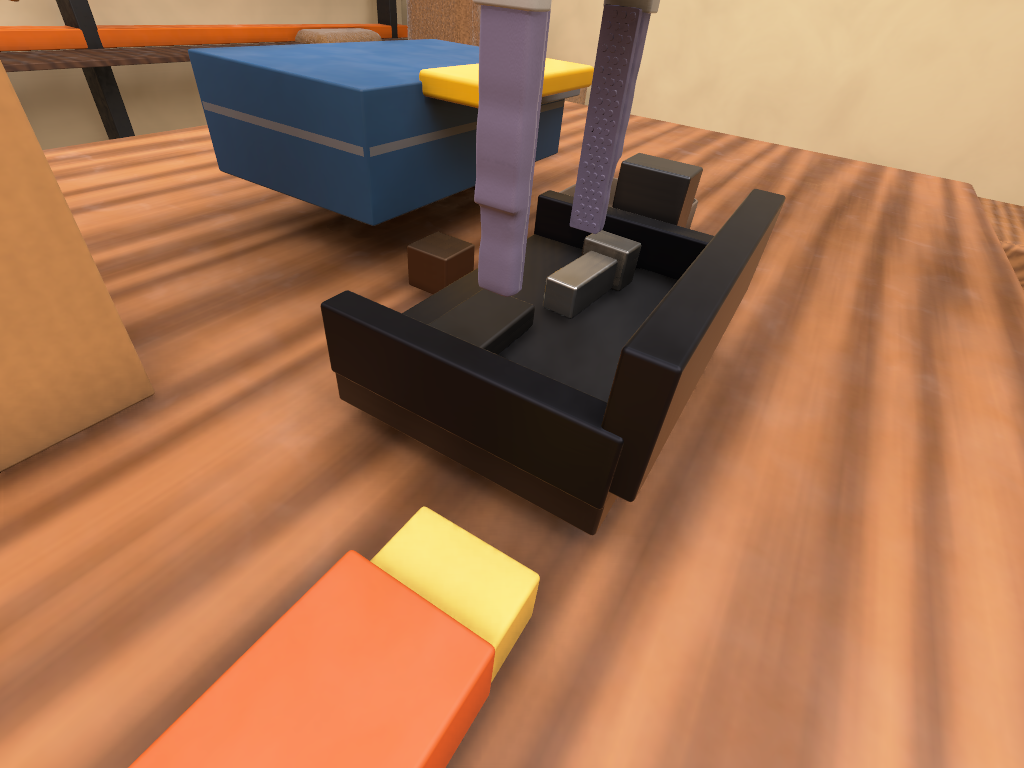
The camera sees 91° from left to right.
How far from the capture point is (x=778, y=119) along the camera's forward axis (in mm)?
2475

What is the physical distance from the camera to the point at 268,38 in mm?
2343

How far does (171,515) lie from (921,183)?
3.471 ft

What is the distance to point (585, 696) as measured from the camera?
0.592 ft

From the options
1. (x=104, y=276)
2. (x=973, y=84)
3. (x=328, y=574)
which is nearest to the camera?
(x=328, y=574)

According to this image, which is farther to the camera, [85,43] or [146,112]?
[146,112]

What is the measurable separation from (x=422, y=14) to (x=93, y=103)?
142.7cm

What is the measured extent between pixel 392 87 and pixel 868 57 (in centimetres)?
276.3

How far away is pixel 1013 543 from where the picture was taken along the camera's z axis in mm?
251

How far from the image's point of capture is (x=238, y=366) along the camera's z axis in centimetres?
30.6

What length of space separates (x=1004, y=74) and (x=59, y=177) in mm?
3040

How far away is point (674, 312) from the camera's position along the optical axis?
179mm

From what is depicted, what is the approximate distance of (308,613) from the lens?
0.503 ft

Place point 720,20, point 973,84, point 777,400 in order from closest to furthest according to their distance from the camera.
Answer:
point 777,400 < point 973,84 < point 720,20

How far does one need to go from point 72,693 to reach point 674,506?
246mm

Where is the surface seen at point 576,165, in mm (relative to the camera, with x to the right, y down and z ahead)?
(91, -309, 713)

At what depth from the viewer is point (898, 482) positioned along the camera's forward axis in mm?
277

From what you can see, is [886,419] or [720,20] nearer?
[886,419]

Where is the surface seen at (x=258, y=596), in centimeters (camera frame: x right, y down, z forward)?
(-10.0, 8.4, 19.8)

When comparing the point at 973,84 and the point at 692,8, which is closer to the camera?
the point at 973,84

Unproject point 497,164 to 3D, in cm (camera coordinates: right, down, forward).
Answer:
(-0.5, -7.8, 17.9)

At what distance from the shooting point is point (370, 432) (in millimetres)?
273

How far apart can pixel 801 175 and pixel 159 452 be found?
2.913 ft
